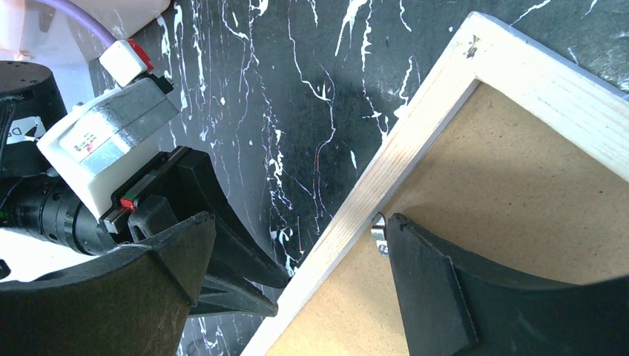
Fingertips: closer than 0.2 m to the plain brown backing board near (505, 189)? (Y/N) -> Y.
